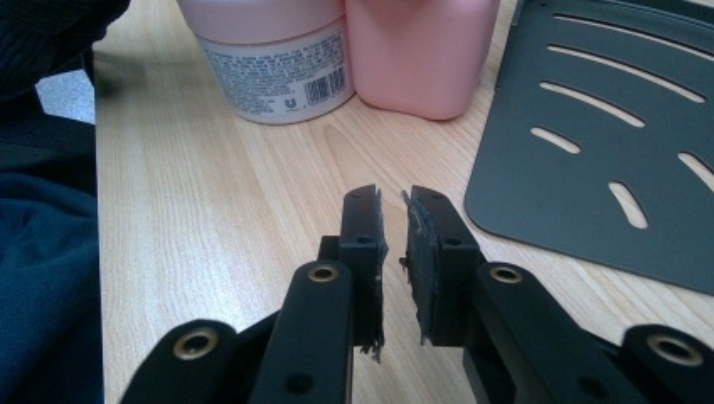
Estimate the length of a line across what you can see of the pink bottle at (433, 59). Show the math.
Physical span ≈ 6.8 cm
Opposite edges: (351, 59), (484, 59)
Apparent span = 484 − 351 = 133 px
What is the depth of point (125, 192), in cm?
19.0
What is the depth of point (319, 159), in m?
0.192
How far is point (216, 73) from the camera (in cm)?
20.0
